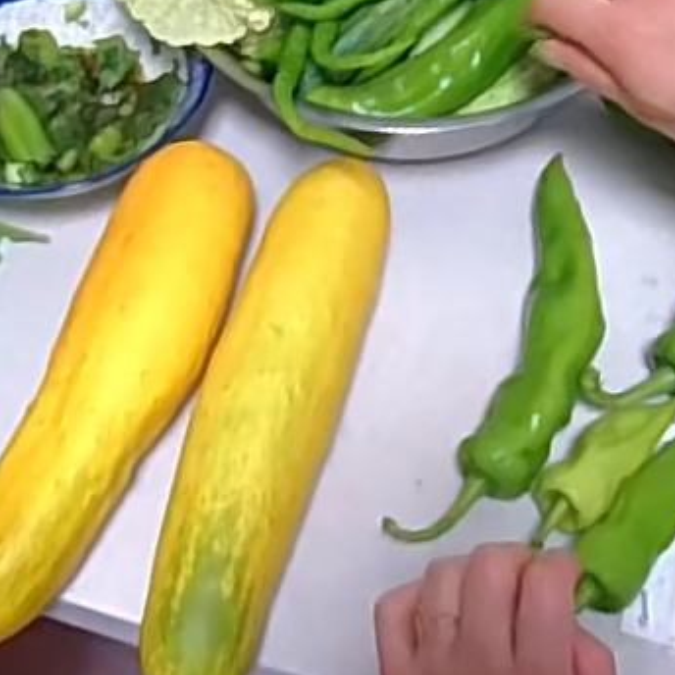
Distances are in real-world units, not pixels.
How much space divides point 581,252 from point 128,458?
0.778 ft

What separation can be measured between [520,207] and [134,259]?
0.720 feet

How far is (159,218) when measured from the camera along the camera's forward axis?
51.5 centimetres

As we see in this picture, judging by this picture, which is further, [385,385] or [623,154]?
[623,154]

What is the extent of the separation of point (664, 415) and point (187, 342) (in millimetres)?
220

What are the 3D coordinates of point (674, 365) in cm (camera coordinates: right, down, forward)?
(15.4, 1.3, 50.9)

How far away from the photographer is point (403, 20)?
1.846 ft

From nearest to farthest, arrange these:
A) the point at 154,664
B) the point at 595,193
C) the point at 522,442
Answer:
the point at 154,664
the point at 522,442
the point at 595,193

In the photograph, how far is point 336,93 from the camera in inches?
22.01

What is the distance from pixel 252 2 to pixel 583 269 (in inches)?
8.21

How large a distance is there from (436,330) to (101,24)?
0.880 ft

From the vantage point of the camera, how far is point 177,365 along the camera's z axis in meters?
0.49

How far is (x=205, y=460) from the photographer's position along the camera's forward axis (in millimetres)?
463

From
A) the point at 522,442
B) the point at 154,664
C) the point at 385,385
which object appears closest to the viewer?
the point at 154,664

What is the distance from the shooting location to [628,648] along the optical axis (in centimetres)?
47.4

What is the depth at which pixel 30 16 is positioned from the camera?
2.090ft

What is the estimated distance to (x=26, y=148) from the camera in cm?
58.6

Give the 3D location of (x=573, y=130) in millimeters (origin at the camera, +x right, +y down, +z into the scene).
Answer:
(133, -116, 621)

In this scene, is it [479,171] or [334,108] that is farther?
[479,171]

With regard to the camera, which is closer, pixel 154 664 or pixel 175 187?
pixel 154 664

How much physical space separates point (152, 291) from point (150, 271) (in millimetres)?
10

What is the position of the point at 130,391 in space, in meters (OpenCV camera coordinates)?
(-0.088, 0.023, 0.475)

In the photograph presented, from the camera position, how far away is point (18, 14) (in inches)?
25.01
